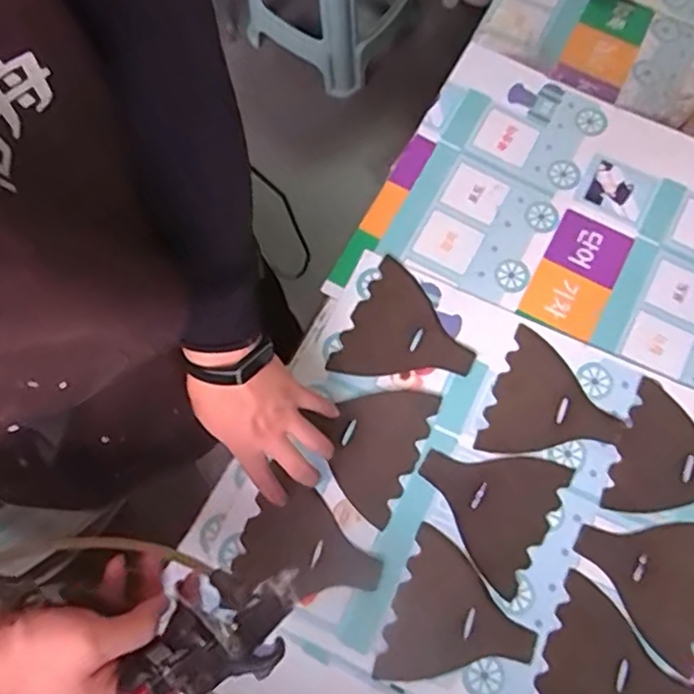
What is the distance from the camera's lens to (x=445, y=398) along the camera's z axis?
2.109ft

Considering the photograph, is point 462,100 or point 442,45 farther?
point 442,45

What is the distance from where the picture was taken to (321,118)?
163.9 cm

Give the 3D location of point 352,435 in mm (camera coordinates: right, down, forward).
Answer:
(7, 89, 639)

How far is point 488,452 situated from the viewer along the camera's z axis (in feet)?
2.05

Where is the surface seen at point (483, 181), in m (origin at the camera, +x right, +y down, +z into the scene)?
(0.161, -0.194, 0.719)

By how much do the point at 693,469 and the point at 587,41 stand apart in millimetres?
539

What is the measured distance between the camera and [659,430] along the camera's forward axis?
0.62m

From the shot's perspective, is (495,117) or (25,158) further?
(495,117)

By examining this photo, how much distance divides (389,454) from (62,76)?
0.44 m

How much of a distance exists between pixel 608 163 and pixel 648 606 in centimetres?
48.4

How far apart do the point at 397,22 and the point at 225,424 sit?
1.40m

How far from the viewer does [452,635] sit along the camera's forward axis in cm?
58.8

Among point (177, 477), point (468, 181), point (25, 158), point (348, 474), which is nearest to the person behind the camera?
point (25, 158)

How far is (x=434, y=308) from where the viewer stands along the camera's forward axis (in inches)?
26.58

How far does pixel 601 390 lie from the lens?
639mm

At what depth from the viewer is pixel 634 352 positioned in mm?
647

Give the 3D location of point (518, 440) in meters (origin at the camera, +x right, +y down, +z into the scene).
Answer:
(0.176, 0.094, 0.629)

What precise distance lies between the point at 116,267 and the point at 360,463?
0.35 metres

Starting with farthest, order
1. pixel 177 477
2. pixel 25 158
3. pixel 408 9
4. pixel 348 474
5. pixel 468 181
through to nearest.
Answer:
1. pixel 408 9
2. pixel 177 477
3. pixel 468 181
4. pixel 348 474
5. pixel 25 158

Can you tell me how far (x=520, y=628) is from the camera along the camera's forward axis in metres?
0.58

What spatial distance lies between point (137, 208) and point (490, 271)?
407 mm

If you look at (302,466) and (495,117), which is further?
(495,117)
